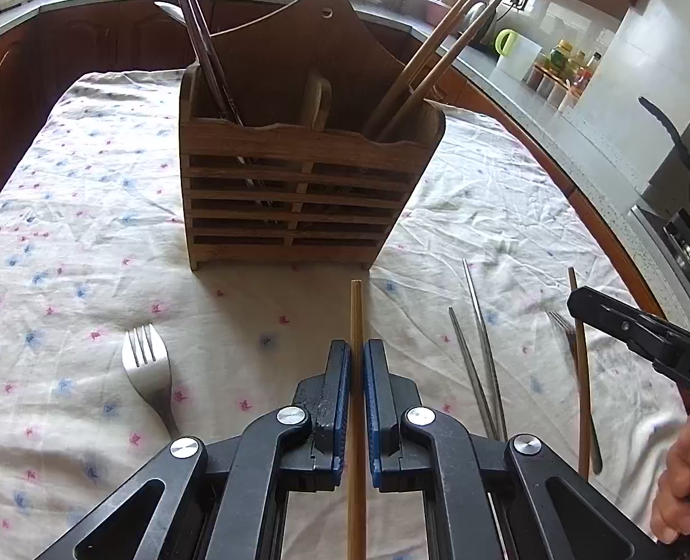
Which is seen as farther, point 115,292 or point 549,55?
point 549,55

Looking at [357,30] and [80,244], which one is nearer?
[357,30]

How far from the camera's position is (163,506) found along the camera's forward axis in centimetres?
4.9

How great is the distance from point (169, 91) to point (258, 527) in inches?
19.04

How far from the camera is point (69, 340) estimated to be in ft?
0.55

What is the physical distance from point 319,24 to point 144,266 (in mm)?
199

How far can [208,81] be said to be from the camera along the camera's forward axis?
151mm

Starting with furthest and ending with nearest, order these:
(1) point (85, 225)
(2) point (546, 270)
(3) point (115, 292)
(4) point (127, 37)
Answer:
(4) point (127, 37) → (2) point (546, 270) → (1) point (85, 225) → (3) point (115, 292)

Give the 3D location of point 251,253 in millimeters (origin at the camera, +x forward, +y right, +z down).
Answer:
(233, -64, -18)

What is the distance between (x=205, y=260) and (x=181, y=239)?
1.36 inches

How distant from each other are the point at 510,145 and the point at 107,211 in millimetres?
629

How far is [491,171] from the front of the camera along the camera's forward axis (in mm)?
468

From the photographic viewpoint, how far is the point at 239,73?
0.18 metres

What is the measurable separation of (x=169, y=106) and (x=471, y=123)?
0.51 m

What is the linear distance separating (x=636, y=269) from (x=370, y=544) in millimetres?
542

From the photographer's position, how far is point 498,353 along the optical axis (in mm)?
262

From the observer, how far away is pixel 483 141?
536 millimetres

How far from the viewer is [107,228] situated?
0.22 m

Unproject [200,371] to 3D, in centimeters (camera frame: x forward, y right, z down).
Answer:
(18.9, -8.5, 5.5)

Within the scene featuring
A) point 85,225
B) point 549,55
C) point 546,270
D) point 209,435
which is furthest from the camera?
point 549,55

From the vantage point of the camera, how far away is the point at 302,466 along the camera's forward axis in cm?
7.0

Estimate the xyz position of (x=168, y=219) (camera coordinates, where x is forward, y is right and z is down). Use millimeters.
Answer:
(247, -140, -47)
